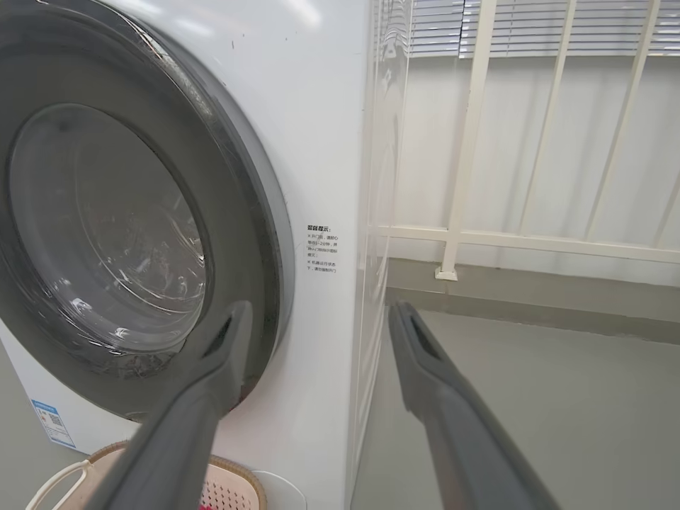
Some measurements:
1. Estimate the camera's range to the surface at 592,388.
903 mm
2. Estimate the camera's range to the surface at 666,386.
915 mm
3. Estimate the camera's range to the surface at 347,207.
327 mm
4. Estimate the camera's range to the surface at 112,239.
470 mm
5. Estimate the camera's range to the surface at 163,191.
405 mm
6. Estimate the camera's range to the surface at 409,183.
1322 mm
